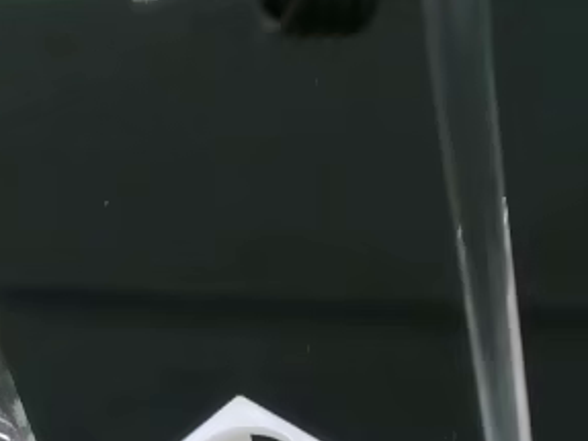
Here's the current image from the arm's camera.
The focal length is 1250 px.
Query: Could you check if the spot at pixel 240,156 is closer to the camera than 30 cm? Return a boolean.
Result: false
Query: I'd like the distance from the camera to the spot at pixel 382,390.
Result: 48.9 cm
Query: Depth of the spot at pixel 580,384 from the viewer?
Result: 47.8 cm
